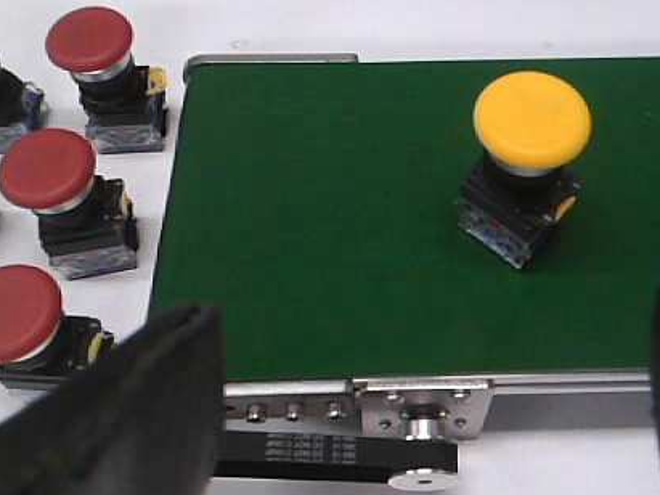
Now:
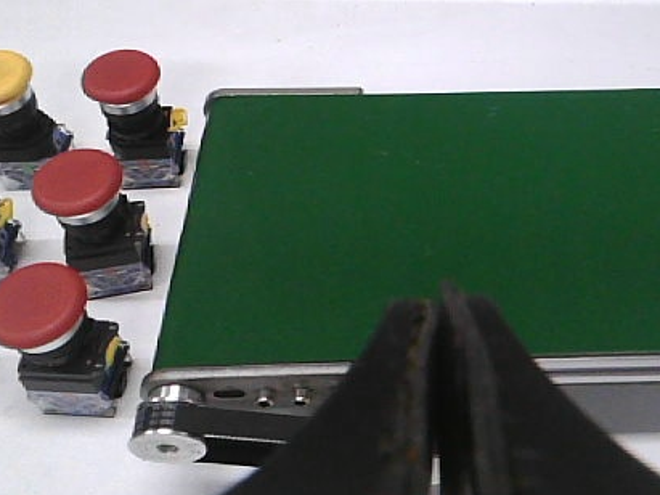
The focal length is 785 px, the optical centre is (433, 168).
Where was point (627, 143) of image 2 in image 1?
[648, 121]
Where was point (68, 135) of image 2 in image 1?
[38, 94]
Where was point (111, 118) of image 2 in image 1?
[82, 84]
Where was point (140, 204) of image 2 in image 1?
[118, 183]
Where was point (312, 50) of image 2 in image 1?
out of view
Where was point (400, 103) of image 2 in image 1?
[399, 72]
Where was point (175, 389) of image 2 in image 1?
hidden
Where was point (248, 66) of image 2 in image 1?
[232, 7]
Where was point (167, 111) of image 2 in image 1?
[144, 71]
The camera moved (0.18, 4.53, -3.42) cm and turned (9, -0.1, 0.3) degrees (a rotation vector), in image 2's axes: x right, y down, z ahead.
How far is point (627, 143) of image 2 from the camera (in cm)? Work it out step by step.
Match in image 1: (648, 121)
Lens distortion: small
With the camera's turn undone = (648, 121) rotated by (-9, 0.1, -0.3) degrees = (650, 243)
Disparity in y = 243 - 143 = 100 px
Pixels from centre = 243 - 168 = 75 px
Depth = (focal length · move down - pixels from centre · move ahead) / disparity = (785 · 4.53 - 75 · (-3.42)) / 100 = (3556.05 - (-256.5)) / 100 = 3812.55 / 100 = 38.1 cm
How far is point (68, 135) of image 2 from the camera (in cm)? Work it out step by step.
Match in image 1: (38, 94)
Lens distortion: small
With the camera's turn undone = (38, 94) rotated by (-9, 0.1, -0.3) degrees = (41, 220)
Disparity in y = 220 - 135 = 85 px
Pixels from centre = 220 - 168 = 52 px
Depth = (focal length · move down - pixels from centre · move ahead) / disparity = (785 · 4.53 - 52 · (-3.42)) / 85 = (3556.05 - (-177.84)) / 85 = 3733.89 / 85 = 43.9 cm
